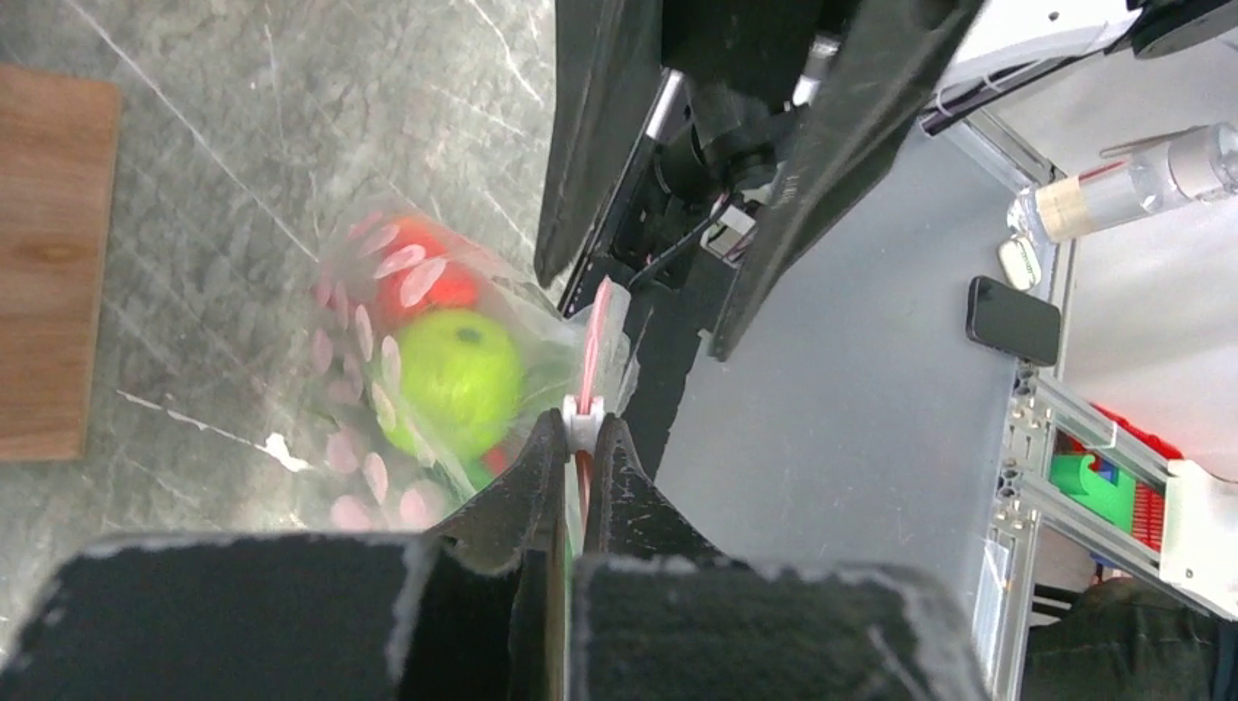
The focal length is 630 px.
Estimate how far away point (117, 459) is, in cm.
35.6
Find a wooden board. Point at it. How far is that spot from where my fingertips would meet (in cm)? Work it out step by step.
Where the fingertips would meet: pixel (591, 428), depth ≈ 14.9 cm
Wooden board: pixel (57, 110), depth ≈ 36.1 cm
Forward = object depth - fingertip depth = 36.1 - 14.9 = 21.2 cm
Right of the fingertips ≈ -31.8 cm
Down from the fingertips ≈ -15.9 cm
Straight-line distance = √(forward² + right² + down²) = √(21.2² + (-31.8)² + (-15.9)²) = 41.4 cm
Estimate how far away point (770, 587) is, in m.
0.032
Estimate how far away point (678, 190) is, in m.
0.515
